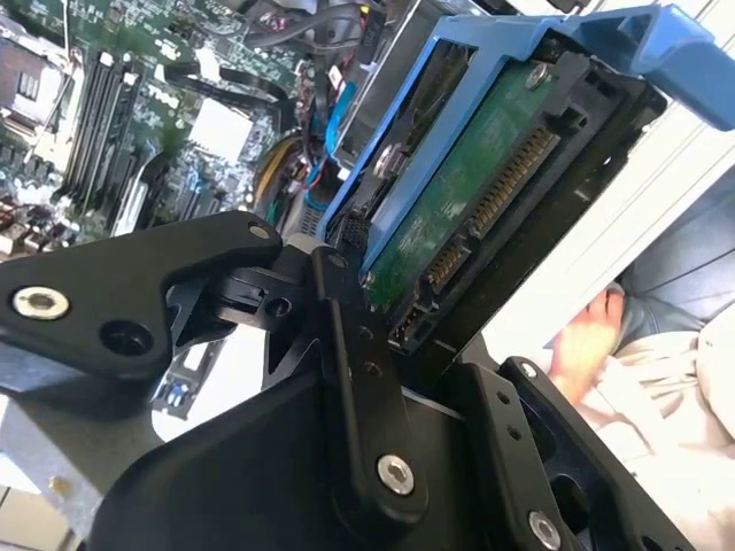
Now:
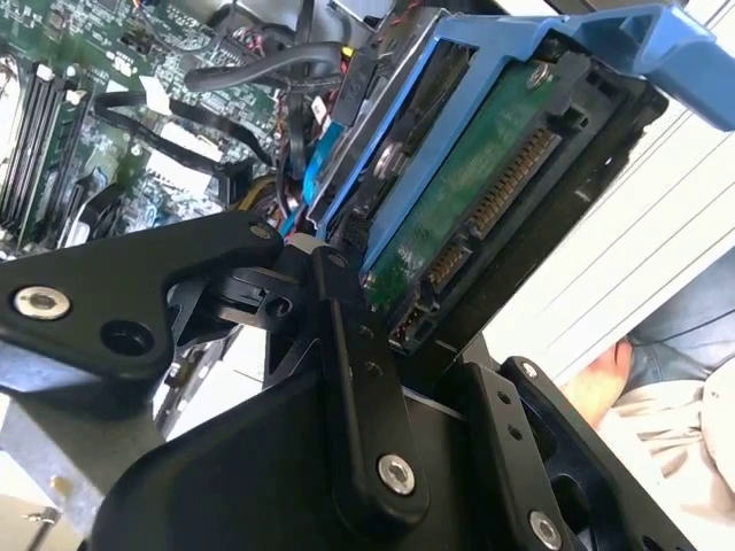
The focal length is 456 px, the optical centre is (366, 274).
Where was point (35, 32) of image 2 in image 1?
[97, 26]
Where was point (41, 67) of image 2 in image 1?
[104, 54]
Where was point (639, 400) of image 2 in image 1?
[637, 350]
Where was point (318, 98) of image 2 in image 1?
[334, 66]
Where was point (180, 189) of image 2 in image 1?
[217, 157]
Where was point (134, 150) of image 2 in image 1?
[178, 124]
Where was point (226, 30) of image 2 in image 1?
[255, 15]
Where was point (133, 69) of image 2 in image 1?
[177, 53]
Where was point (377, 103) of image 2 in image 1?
[384, 61]
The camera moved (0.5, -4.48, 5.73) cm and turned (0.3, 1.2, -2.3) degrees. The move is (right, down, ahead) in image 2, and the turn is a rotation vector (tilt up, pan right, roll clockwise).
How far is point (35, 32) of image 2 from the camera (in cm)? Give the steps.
In image 1: (97, 26)
Lens distortion: small
Without the rotation = (97, 26) rotated by (-0.3, -1.2, 2.3) degrees = (95, 15)
Shift in x = 95 - 35 = 60 px
Pixels from centre = 95 - 366 = -271 px
Depth = (focal length × move right - pixels from centre × move ahead) / shift = (456 × 0.5 - (-271) × 5.73) / 60 = (228 - (-1552.83)) / 60 = 1780.83 / 60 = 29.7 cm
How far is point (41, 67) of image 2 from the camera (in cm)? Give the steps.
In image 1: (104, 54)
Lens distortion: small
Without the rotation = (104, 54) rotated by (-0.3, -1.2, 2.3) degrees = (101, 44)
Shift in x = 101 - 41 = 60 px
Pixels from centre = 101 - 366 = -265 px
Depth = (focal length × move right - pixels from centre × move ahead) / shift = (456 × 0.5 - (-265) × 5.73) / 60 = (228 - (-1518.45)) / 60 = 1746.45 / 60 = 29.1 cm
